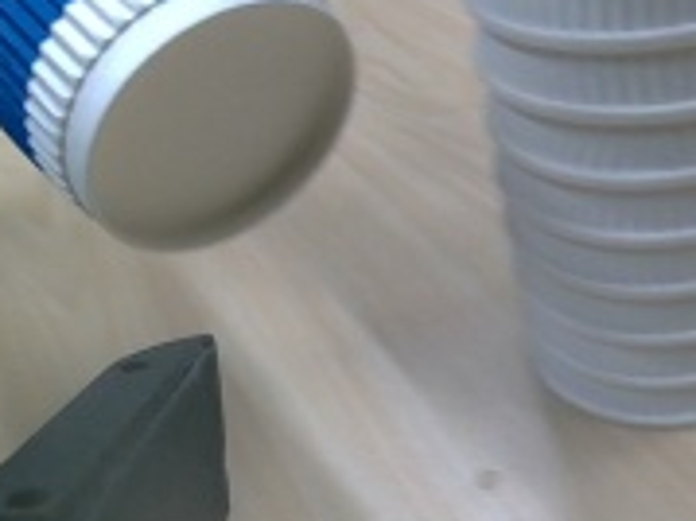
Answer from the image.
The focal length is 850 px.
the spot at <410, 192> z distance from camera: 32.7cm
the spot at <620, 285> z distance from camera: 18.5cm
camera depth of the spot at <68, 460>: 7.3cm
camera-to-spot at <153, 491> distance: 7.9cm
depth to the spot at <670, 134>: 15.9cm
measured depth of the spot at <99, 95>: 14.1cm
